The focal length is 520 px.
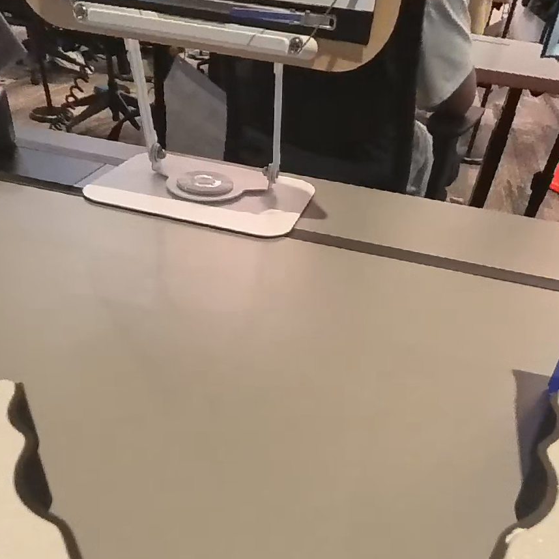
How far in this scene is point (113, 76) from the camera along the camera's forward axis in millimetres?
3219

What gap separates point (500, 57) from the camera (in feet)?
5.682

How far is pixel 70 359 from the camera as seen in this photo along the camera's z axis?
35.3cm

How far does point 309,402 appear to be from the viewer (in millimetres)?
336

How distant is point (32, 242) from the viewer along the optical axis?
49.0cm

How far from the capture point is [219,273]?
0.472 meters

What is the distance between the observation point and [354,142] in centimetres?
123.9

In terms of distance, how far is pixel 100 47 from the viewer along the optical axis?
112.00 inches

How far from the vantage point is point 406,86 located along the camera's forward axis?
1133 millimetres
